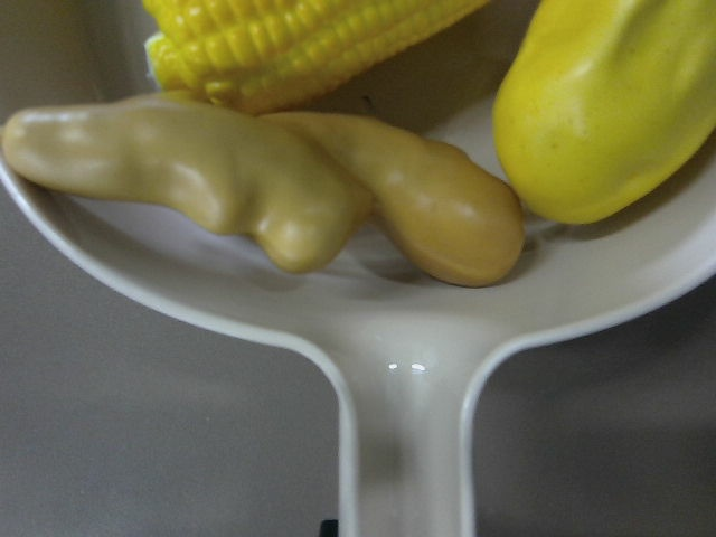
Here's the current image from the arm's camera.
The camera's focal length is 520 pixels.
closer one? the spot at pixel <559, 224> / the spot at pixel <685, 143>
the spot at pixel <685, 143>
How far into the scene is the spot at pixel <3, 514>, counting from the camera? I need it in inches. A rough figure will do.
8 inches
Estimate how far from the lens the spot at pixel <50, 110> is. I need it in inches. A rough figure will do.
5 inches
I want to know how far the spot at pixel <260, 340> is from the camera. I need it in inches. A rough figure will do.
5 inches
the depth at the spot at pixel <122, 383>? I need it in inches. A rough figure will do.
8 inches
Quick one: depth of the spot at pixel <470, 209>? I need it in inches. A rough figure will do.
6 inches
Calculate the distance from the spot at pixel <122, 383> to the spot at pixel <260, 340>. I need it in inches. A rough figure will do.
4 inches
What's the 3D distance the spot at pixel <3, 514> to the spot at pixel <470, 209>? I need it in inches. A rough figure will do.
8 inches
